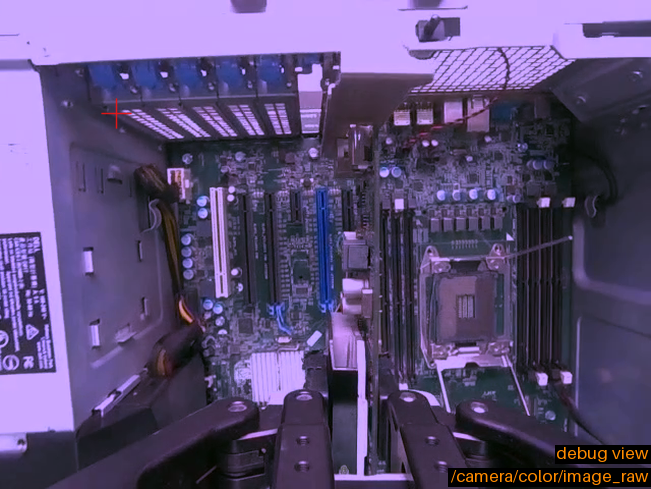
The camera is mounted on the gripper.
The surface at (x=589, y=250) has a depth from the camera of 317mm.
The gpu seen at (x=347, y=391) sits 122mm from the camera.
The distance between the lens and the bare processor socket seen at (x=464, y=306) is 332mm.
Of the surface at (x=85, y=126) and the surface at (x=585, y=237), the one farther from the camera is the surface at (x=585, y=237).
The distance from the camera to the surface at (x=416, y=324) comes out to 332mm.
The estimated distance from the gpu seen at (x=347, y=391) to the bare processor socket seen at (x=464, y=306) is 236mm.
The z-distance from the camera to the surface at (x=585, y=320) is 323mm.
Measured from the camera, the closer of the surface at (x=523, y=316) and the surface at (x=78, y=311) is the surface at (x=78, y=311).
